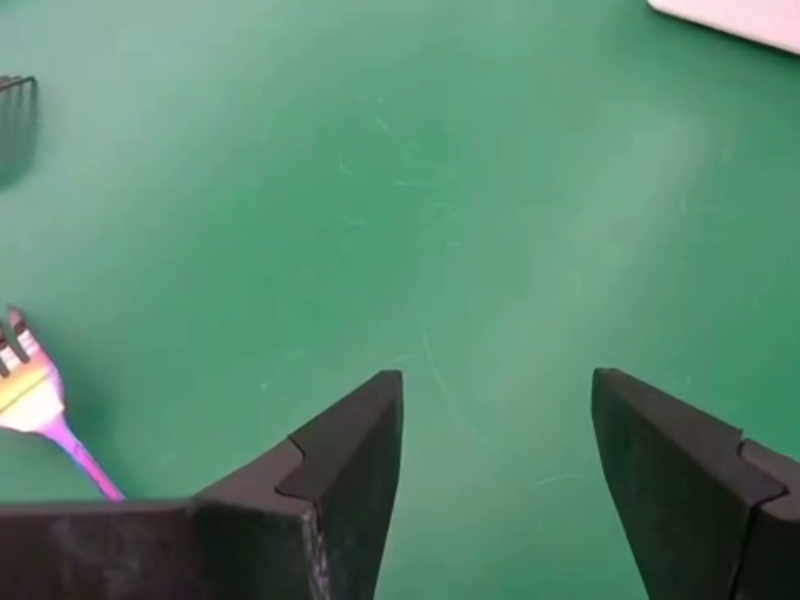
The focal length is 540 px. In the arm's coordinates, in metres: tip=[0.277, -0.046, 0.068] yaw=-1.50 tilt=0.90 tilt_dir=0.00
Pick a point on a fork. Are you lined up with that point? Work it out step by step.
Fork: pixel (7, 375)
Spot straight below the gripper: (462, 491)
Gap right in the picture ≈ -0.152 m
Gap up in the picture ≈ 0.032 m
Picture right, in the arm's axes = (cos(yaw), sin(yaw)) = (cos(-1.50), sin(-1.50)) = (0.071, -0.997)
Picture up, in the arm's axes = (-sin(yaw), cos(yaw)) = (0.997, 0.071)
Move = gap right * picture right + gap up * picture up = -0.152 * (0.071, -0.997) + 0.032 * (0.997, 0.071) = (0.021, 0.154) m
Target = tip + move = (0.277, -0.046) + (0.021, 0.154) = (0.298, 0.108) m
Distance to move = sqrt(0.021^2 + 0.154^2) = 0.155 m
Lined up (within 0.02 m)? 0.155 >= 0.02, so no
